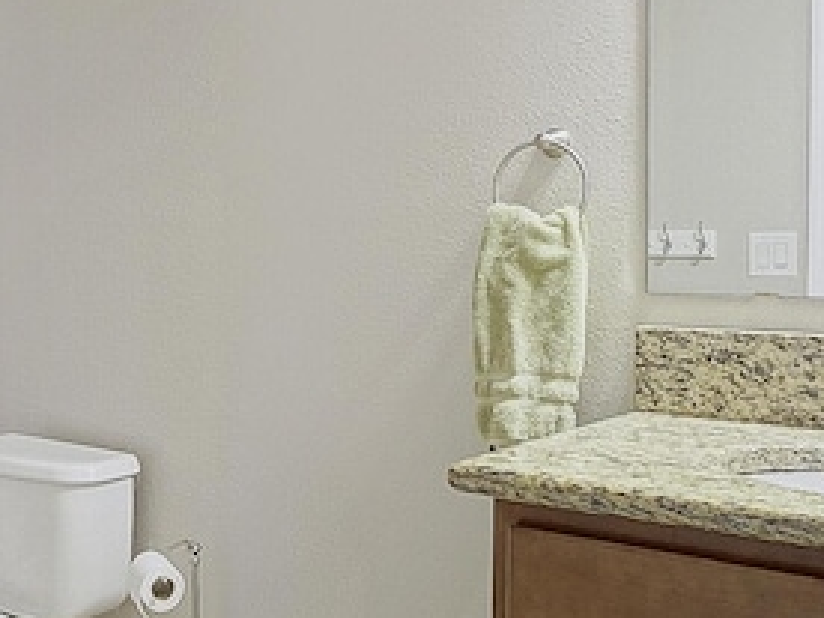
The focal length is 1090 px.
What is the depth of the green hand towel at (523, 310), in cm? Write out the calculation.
Endpoints: (523, 205), (523, 443)
True span: about 35.0 cm
Span in the image = 443 - 205 = 238 px
Depth = focal length * true span / span in the image = 1090 * 35.0 / 238 = 160.3 cm
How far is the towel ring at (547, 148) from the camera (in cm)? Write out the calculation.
Endpoints: (491, 177), (589, 177)
True span: about 15.4 cm
Span in the image = 589 - 491 = 98 px
Depth = focal length * true span / span in the image = 1090 * 15.4 / 98 = 171.3 cm
